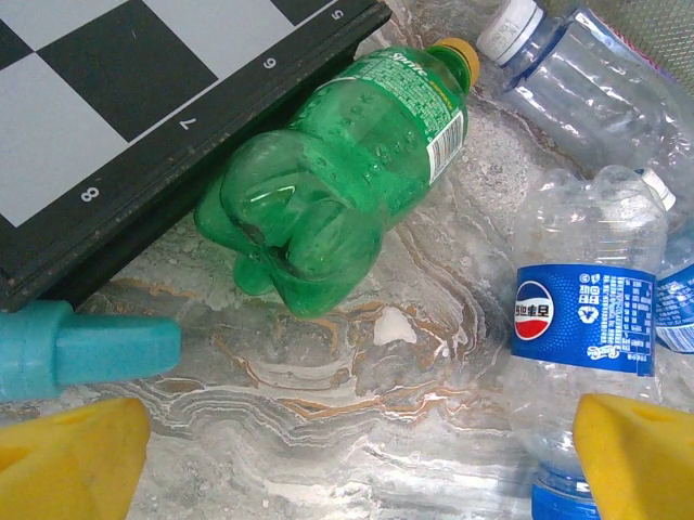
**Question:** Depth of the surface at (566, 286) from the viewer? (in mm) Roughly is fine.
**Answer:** Measured from the camera, the surface at (566, 286) is 175mm away.

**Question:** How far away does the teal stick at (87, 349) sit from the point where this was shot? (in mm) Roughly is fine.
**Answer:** The range from the camera to the teal stick at (87, 349) is 133mm.

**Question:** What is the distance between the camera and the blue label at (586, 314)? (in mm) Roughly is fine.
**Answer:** In this image, the depth of the blue label at (586, 314) is roughly 169mm.

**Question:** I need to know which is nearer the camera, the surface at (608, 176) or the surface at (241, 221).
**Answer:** In this photo, of the surface at (608, 176) and the surface at (241, 221), the one closer to the camera is the surface at (241, 221).

